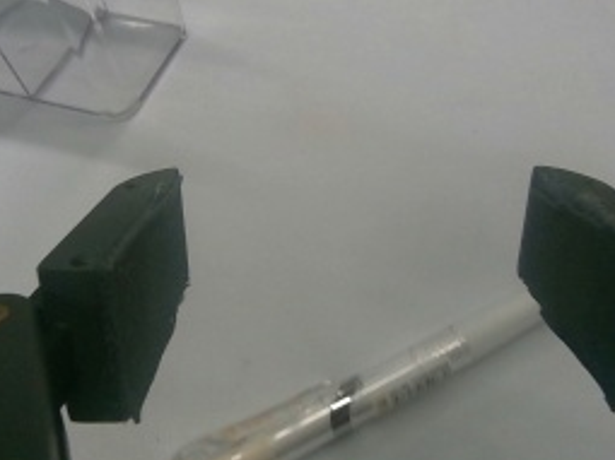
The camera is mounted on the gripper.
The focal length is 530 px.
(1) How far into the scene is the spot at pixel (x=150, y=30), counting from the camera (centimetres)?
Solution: Roughly 21.2 centimetres.
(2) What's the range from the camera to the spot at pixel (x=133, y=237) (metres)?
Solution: Looks like 0.078 metres.
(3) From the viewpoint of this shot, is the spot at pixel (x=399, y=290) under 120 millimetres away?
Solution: Nope.
